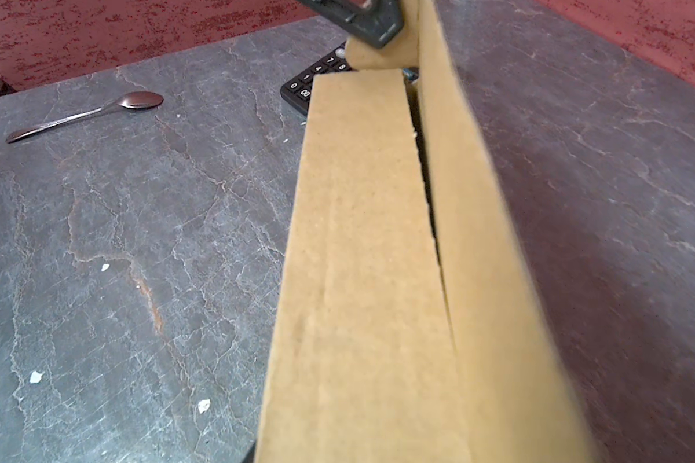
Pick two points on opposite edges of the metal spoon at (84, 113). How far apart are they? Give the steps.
Real span ~ 16.1 cm
Edge pixels: (14, 131), (159, 95)
Apparent span = sqrt((159 - 14)**2 + (131 - 95)**2) = 149 px
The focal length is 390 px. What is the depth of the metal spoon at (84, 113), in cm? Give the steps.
Distance from the camera = focal length * real span / apparent span = 390 * 16.1 / 149 = 42.1 cm
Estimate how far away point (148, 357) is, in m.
0.249
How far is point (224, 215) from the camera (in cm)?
32.4
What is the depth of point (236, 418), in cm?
22.1
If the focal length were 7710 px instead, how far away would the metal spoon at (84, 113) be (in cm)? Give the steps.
Distance from the camera = focal length * real span / apparent span = 7710 * 16.1 / 149 = 833.1 cm
